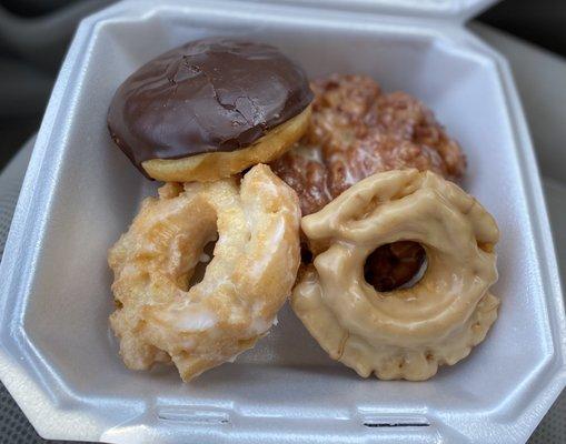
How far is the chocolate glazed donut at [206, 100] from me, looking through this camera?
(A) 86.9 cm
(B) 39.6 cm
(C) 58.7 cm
B
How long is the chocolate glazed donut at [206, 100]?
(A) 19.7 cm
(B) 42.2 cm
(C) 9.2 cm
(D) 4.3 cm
C
